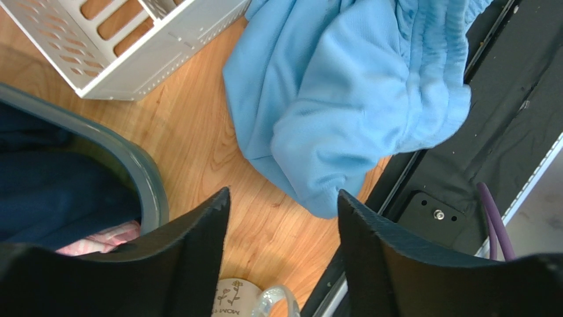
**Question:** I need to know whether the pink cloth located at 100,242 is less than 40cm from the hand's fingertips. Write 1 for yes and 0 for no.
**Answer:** 1

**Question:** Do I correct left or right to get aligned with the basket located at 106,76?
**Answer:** left

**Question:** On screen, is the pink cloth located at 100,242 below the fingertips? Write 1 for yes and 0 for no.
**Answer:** 1

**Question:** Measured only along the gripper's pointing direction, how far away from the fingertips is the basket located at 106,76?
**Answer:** 0.102m

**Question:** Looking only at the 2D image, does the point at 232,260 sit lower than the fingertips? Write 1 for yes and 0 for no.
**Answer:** 1

